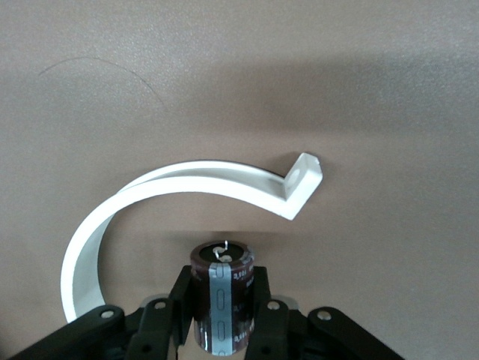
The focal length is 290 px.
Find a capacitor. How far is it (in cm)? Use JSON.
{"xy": [221, 264], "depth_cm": 12.7}
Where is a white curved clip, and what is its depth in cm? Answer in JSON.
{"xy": [253, 185], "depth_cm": 13.2}
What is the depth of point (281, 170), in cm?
15.0
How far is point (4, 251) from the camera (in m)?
0.179
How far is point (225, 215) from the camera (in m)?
0.161
